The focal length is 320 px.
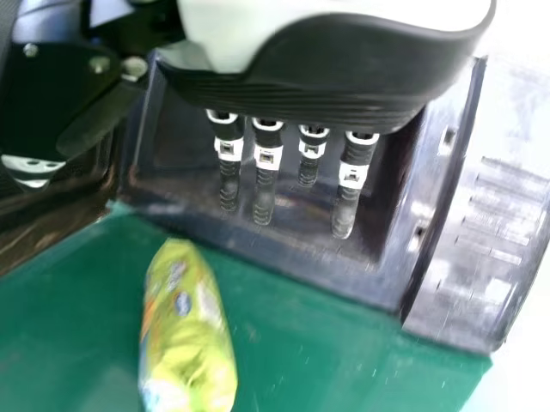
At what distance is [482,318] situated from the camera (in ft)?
0.749

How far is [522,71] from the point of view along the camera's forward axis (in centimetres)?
20.3

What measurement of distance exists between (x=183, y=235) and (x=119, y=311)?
0.154 meters

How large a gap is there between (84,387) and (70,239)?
18.6 cm

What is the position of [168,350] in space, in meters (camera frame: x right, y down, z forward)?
(-0.056, 0.079, 0.131)

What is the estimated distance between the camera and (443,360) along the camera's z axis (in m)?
0.233

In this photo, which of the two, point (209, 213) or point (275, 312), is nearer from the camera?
point (275, 312)

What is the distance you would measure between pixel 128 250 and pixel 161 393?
8.36 inches

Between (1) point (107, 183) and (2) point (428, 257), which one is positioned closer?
(2) point (428, 257)

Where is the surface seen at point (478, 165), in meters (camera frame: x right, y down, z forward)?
(0.154, -0.016, 0.223)

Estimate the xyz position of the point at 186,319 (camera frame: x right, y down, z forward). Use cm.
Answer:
(-5.1, 7.0, 15.1)

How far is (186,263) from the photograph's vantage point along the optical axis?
0.207 meters

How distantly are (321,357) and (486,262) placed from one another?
0.155 metres

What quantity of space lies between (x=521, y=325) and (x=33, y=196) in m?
0.512

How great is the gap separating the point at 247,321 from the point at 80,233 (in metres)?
0.204

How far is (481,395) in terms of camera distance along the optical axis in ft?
0.613

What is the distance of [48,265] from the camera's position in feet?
0.728

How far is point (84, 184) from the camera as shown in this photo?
298 mm

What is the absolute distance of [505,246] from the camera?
21.8 cm

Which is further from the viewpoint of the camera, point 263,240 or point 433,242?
point 263,240

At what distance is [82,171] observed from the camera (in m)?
0.296
